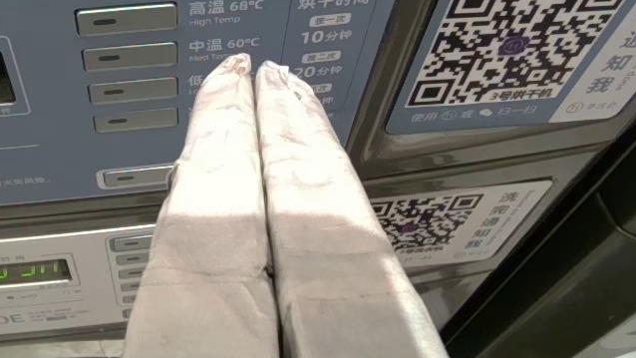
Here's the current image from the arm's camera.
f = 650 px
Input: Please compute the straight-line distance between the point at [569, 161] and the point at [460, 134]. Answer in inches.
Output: About 2.9 in
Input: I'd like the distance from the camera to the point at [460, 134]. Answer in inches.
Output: About 11.2 in
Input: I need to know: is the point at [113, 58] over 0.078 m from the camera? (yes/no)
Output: Yes
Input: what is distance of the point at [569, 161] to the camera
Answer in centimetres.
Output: About 33.0 cm
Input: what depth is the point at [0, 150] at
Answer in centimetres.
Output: About 20.8 cm
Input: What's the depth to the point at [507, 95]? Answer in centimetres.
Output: About 26.8 cm
